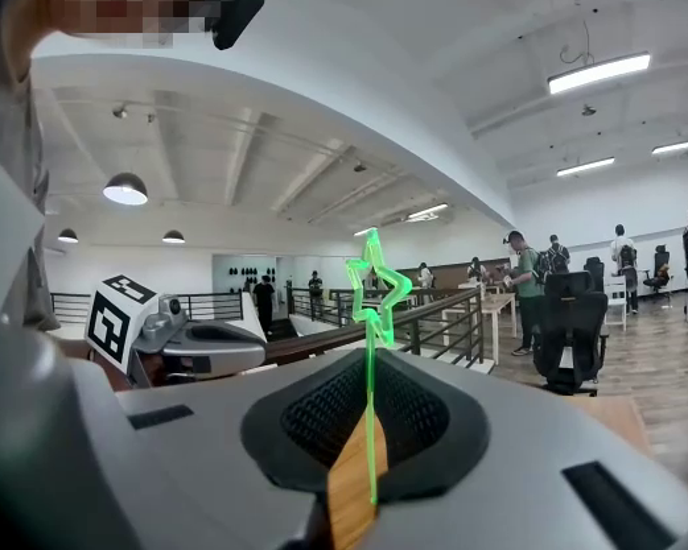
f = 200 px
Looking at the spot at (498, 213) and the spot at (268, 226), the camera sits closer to the spot at (498, 213).
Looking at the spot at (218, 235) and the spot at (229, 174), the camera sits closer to the spot at (229, 174).
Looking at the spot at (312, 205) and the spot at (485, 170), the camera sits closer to the spot at (485, 170).
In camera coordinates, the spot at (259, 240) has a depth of 624 centimeters.
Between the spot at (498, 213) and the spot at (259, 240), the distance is 639 centimeters.
